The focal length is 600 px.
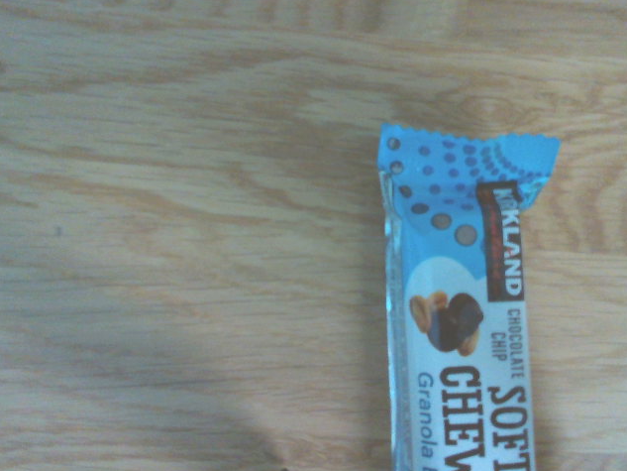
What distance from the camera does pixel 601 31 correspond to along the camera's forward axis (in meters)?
0.155

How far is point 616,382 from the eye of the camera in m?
0.154

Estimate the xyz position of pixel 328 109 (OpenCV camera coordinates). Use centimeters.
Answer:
(0.4, -3.2, 15.1)

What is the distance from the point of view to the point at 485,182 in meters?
0.137

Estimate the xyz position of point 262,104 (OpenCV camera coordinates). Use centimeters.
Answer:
(-1.3, -3.3, 15.0)

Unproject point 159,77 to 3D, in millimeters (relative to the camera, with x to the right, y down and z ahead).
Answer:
(-38, -39, 148)

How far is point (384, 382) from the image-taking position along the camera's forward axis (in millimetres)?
150

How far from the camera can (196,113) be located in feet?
0.488

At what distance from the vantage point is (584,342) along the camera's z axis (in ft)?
0.504

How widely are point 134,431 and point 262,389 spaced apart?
0.032 metres

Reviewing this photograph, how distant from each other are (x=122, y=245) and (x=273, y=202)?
0.038 metres

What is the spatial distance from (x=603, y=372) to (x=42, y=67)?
15.9 cm

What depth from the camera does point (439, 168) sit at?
0.137m

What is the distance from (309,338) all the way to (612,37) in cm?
10.9

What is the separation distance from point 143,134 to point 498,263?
89 mm

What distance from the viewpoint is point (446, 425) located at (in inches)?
5.16

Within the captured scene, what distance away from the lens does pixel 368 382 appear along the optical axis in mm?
150

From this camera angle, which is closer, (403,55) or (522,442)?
(522,442)

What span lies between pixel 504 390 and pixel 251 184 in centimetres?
7.5

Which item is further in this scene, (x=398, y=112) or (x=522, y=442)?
(x=398, y=112)

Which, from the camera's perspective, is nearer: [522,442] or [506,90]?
[522,442]
